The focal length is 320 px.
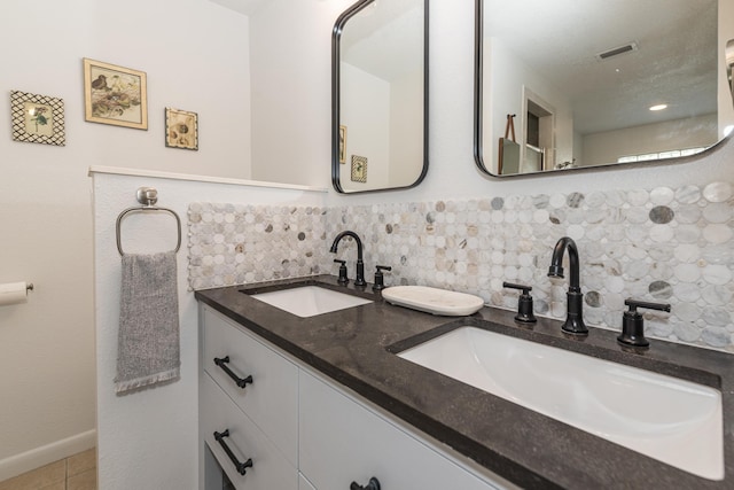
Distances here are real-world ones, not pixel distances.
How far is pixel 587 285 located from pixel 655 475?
0.52 meters

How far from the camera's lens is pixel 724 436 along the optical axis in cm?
37

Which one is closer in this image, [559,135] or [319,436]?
[319,436]

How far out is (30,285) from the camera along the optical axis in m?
1.43

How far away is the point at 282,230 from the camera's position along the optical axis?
1368 millimetres

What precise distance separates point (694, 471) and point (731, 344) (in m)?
0.29

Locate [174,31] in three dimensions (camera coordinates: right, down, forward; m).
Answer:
(-1.08, -1.20, 1.83)

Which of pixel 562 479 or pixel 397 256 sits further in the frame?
pixel 397 256

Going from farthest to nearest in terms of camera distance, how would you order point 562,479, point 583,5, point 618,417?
point 583,5, point 618,417, point 562,479

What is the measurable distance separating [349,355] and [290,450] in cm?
29

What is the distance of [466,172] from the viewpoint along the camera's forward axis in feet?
3.22

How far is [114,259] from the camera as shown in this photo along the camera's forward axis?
997 mm

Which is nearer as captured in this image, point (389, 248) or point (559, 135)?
point (559, 135)

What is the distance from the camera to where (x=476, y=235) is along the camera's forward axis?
94 centimetres

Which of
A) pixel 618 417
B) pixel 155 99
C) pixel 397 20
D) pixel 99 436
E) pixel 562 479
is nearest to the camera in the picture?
pixel 562 479

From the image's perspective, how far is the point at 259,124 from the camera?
2.03 m

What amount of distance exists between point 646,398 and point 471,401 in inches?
14.6

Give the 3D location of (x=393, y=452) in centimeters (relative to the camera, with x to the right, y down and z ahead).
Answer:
(4, 29, 46)

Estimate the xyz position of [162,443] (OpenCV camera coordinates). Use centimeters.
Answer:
(-70, 68, 111)

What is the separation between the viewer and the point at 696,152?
2.03 ft

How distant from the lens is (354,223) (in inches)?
52.9

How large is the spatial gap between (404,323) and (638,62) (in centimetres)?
76

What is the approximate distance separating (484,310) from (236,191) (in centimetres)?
97
